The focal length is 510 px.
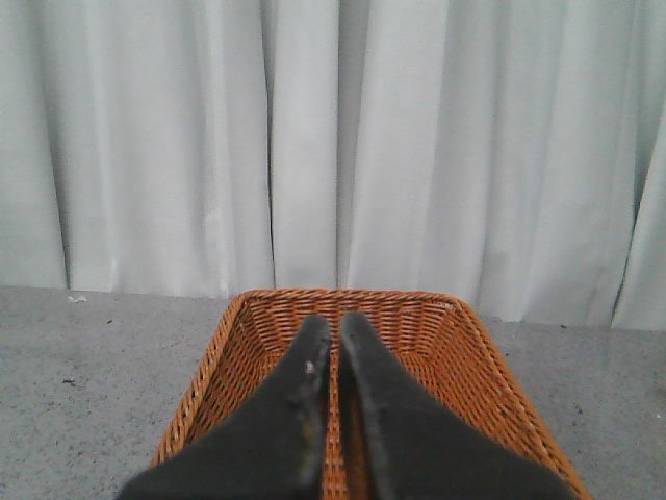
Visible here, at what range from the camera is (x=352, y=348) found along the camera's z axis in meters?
0.093

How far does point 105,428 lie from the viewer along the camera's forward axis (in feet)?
1.396

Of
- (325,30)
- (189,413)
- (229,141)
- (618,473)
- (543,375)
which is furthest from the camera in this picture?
(229,141)

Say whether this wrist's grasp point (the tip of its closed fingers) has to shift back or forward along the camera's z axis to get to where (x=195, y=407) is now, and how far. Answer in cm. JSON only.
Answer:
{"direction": "forward", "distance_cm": 23.3}

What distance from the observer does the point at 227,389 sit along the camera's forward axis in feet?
1.349

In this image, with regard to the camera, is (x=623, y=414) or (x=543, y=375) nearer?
(x=623, y=414)

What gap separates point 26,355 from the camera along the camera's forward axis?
530 mm

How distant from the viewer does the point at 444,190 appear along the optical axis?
62.4cm

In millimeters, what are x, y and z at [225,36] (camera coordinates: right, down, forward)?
(-123, -217, 584)

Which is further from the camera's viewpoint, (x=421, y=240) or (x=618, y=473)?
(x=421, y=240)

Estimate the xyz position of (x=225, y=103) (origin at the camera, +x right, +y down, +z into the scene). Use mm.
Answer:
(-127, -147, 602)

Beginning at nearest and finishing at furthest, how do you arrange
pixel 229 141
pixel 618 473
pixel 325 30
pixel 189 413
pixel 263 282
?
pixel 189 413 < pixel 618 473 < pixel 325 30 < pixel 229 141 < pixel 263 282

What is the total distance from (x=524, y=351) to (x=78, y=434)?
1.486ft

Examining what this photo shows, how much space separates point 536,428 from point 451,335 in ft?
0.561

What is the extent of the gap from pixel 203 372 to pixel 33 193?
41.2 cm

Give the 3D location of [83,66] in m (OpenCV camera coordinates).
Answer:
(-0.302, -0.197, 0.627)

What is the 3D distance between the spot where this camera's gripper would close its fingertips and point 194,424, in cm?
25.8

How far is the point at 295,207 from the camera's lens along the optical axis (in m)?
0.629

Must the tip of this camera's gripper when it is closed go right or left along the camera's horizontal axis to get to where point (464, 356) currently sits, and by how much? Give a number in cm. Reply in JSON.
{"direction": "right", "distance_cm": 11.9}

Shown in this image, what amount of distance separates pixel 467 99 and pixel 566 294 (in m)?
0.268

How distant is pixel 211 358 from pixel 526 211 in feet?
1.391

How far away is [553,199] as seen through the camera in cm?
60.2

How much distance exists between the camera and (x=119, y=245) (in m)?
0.672

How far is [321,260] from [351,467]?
564 millimetres

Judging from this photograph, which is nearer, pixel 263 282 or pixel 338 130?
pixel 338 130

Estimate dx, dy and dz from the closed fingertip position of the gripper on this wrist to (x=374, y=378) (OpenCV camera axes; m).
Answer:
(0.007, -0.009, -0.034)

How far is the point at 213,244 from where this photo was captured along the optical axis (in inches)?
26.35
